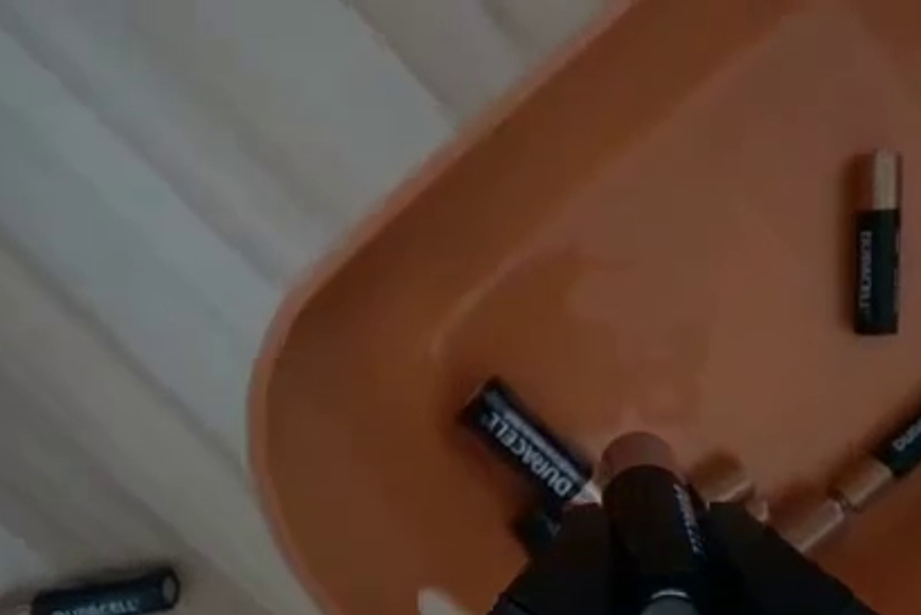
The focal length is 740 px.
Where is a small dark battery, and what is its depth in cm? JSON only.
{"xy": [877, 219], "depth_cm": 17.3}
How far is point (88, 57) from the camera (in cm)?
15.8
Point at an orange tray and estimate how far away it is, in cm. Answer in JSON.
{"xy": [602, 260], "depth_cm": 17.6}
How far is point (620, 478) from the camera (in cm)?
11.4
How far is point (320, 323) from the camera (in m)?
0.106
